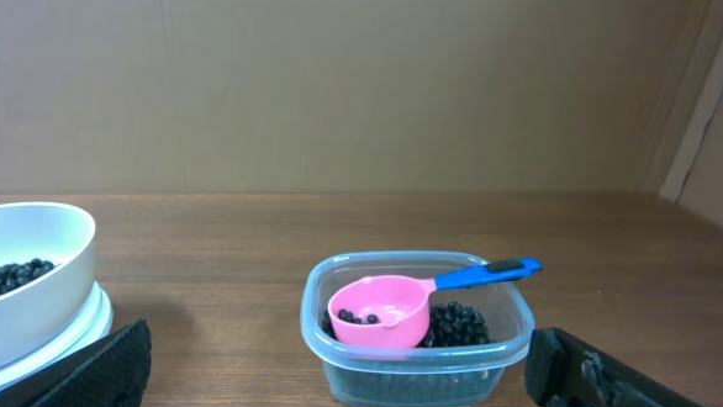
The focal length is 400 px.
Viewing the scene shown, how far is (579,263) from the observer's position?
47.6cm

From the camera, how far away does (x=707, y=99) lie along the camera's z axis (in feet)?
2.036

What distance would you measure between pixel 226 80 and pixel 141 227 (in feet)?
0.763

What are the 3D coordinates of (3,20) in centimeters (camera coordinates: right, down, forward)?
(-47.2, -24.2, 50.0)

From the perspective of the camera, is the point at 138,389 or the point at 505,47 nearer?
the point at 138,389

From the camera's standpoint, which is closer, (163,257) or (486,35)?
(163,257)

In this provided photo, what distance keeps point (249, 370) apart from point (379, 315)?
11.4 cm

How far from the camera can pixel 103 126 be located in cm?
56.8

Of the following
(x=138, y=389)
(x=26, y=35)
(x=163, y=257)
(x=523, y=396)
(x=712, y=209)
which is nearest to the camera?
(x=138, y=389)

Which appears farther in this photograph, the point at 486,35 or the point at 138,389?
the point at 486,35

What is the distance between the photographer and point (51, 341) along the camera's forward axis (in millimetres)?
281

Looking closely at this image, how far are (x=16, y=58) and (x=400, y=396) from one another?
0.647 metres

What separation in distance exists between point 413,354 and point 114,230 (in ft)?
1.458

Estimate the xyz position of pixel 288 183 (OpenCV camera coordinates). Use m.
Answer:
(-0.117, -0.032, 0.630)

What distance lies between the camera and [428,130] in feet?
2.013

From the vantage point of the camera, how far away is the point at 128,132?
1.890 ft

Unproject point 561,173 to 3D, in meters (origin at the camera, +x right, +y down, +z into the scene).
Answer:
(0.327, -0.050, 0.664)

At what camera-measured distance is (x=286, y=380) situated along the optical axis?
0.310 metres

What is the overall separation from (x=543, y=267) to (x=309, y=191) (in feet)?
1.144

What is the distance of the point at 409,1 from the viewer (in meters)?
0.536

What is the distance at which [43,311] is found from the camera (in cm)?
25.7

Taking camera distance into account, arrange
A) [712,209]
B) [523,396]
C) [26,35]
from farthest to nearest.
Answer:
1. [712,209]
2. [26,35]
3. [523,396]

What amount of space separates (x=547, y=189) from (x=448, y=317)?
440mm
